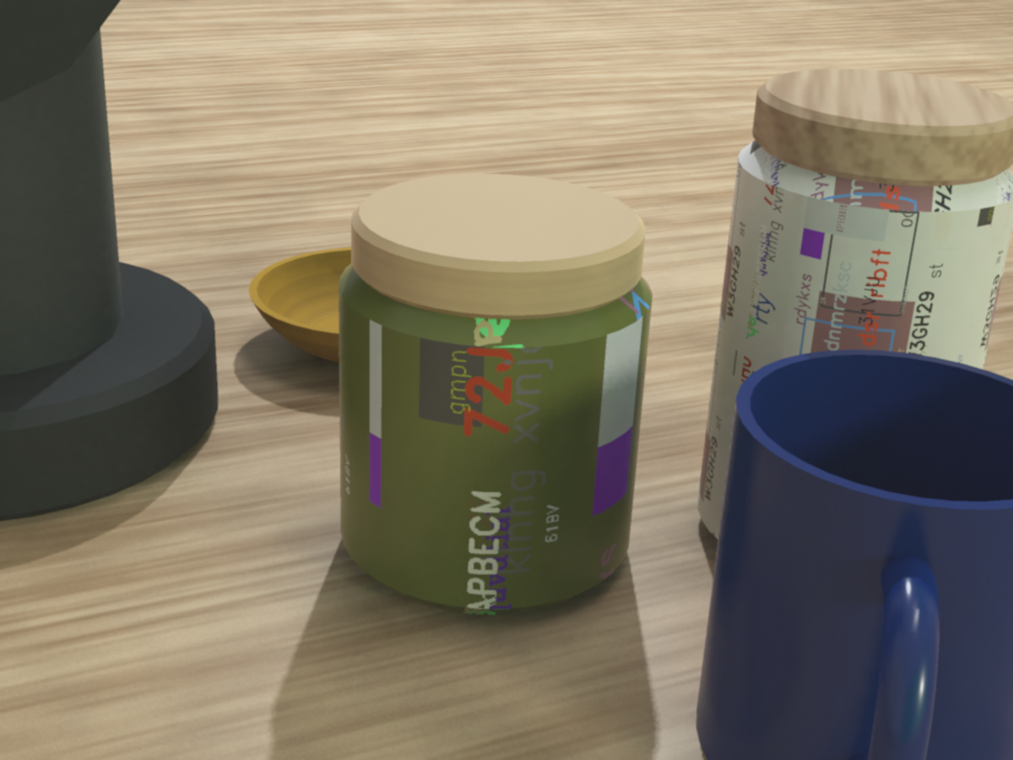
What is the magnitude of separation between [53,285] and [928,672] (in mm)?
280

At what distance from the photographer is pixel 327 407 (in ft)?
1.561

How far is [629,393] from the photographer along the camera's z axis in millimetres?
353

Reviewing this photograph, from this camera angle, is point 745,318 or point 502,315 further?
point 745,318

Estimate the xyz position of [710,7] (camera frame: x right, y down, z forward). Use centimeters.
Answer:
(19.2, -35.1, 128.1)

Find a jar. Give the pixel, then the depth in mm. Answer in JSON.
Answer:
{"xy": [490, 388], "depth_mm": 331}

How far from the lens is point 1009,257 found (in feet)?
2.152

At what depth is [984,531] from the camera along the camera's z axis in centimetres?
25.8

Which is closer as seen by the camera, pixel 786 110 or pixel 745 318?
pixel 786 110

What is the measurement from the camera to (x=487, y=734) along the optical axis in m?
0.322

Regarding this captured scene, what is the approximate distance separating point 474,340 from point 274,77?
0.659 metres

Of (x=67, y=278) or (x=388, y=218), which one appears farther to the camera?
(x=67, y=278)

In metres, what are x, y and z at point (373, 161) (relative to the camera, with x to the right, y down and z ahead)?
(-0.074, -0.122, 0.758)

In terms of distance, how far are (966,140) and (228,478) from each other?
9.40 inches

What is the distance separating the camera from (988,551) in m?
0.261

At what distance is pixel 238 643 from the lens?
350mm

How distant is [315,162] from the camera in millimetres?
751

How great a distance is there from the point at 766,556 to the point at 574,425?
7.5cm
